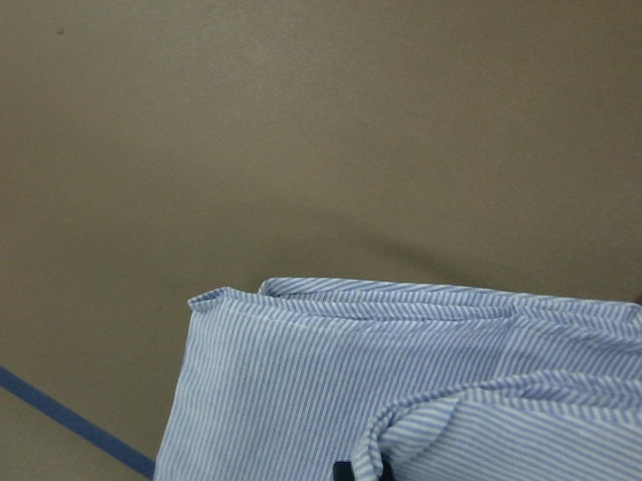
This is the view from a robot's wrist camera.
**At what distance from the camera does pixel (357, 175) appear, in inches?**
8.5

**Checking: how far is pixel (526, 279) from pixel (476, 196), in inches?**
1.6

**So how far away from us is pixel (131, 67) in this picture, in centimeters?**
24.3

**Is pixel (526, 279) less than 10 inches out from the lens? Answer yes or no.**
yes

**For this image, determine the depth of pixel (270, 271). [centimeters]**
22.4

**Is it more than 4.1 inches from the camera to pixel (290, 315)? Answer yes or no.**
yes

